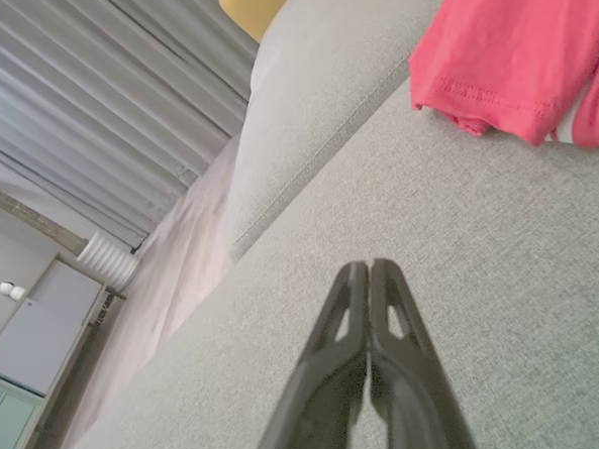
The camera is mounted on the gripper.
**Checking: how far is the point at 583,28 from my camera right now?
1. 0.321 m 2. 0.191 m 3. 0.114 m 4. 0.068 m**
2.

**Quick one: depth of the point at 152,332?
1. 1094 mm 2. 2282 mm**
2.

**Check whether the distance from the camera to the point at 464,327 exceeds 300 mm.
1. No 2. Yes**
1.

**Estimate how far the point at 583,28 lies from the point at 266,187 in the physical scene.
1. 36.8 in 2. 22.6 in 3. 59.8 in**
2.

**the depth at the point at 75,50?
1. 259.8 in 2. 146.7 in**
2.

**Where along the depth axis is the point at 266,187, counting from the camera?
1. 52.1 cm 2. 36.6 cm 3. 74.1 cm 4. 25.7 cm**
3.

